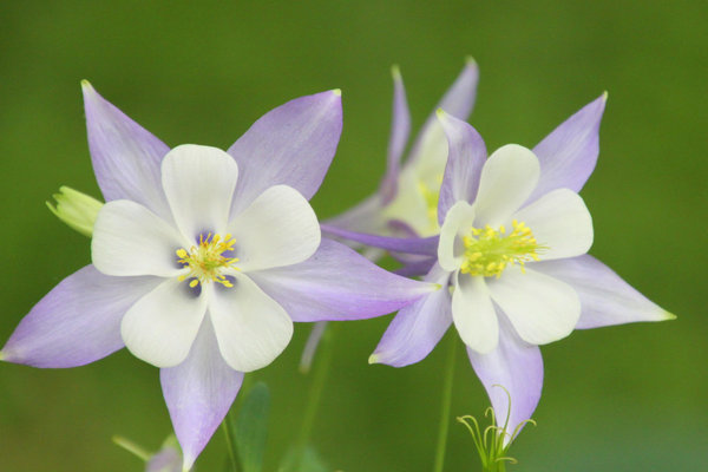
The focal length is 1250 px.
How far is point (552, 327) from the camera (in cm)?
23.0
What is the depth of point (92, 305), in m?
0.214
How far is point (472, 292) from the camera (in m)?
0.233
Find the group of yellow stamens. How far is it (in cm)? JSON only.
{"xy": [498, 249], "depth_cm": 23.6}
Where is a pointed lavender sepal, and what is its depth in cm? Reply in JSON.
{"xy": [339, 287], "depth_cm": 21.7}
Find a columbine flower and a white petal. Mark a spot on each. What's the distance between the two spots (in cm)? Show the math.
Columbine flower: at (511, 262), depth ≈ 23.6 cm
White petal: at (248, 325), depth ≈ 21.6 cm
Difference across the image ≈ 4.9 cm
Depth difference = 23.6 - 21.6 = 2.0 cm
Total distance = √(difference across the image² + depth difference²) = √(4.9² + 2.0²) = 5.3 cm
